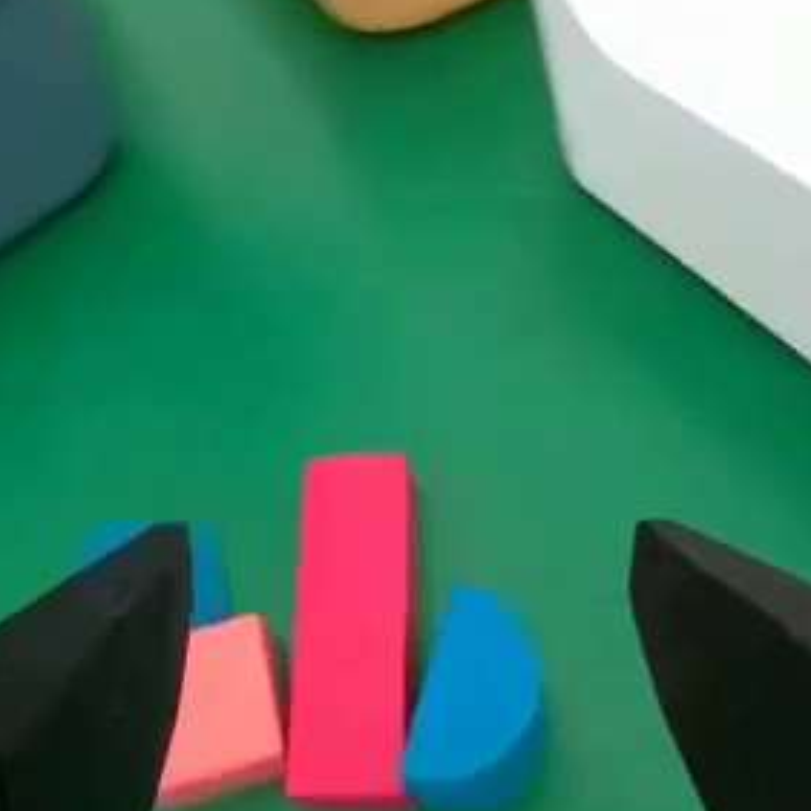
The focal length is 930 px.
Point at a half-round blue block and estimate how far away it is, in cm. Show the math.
Location: (475, 734)
Endpoints: (420, 693), (543, 722)
Size in pixels = sqrt((543 - 420)^2 + (722 - 693)^2) = 126 px
Real size: about 2.2 cm
Depth = focal length * real size / size in pixels = 930 * 2.2 / 126 = 16.2 cm
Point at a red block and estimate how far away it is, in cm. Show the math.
Location: (355, 593)
Endpoints: (347, 809), (353, 456)
Size in pixels = sqrt((353 - 347)^2 + (809 - 456)^2) = 353 px
Real size: about 7.5 cm
Depth = focal length * real size / size in pixels = 930 * 7.5 / 353 = 19.8 cm
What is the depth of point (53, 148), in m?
0.286
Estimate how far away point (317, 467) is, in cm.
21.6
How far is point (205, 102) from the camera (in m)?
0.325
